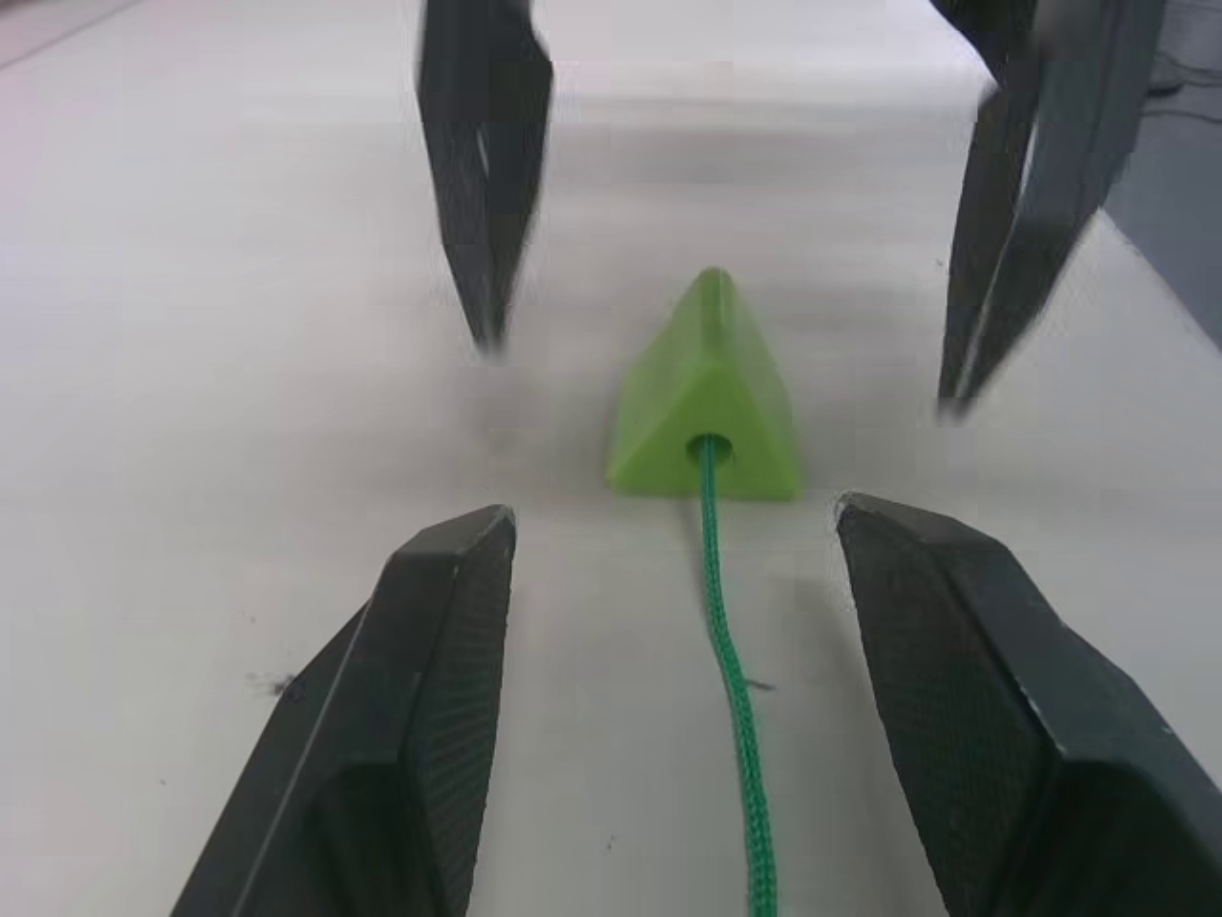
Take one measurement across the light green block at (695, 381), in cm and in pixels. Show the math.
Physical size ≈ 2.9 cm
Edges: (625, 378), (784, 386)
Size in the image = √((784 - 625)² + (386 - 378)²) = 159 px
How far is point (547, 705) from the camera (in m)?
0.100
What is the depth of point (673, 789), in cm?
9.1
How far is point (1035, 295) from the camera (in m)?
0.096
